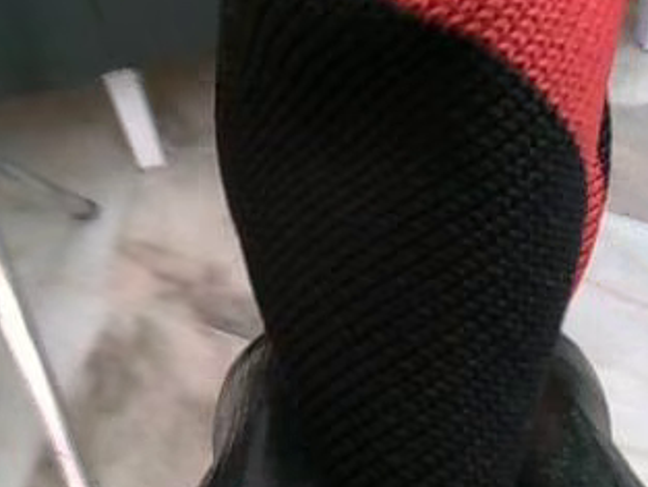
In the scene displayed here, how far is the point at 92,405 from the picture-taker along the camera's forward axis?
2.985 feet

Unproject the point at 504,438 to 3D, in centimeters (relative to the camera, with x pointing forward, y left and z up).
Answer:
(5.7, -1.3, -1.4)

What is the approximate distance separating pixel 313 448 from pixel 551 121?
29mm

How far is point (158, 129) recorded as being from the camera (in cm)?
120.7

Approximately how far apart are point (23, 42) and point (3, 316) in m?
0.317

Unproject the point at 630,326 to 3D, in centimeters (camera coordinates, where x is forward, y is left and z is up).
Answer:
(89.5, -33.4, -9.0)

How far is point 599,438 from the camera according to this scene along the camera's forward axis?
6.8 centimetres

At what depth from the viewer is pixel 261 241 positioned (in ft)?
0.203

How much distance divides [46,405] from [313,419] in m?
0.769

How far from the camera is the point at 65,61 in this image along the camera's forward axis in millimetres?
925

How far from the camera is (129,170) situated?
3.799 ft

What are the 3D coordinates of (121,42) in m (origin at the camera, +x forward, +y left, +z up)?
(0.920, 0.217, 0.215)

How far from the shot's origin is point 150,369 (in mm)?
933

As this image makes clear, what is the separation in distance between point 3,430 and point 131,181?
0.387 metres

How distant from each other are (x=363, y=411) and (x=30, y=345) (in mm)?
756

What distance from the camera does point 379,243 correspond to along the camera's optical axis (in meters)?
0.056

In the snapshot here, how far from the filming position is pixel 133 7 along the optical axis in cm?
89.3
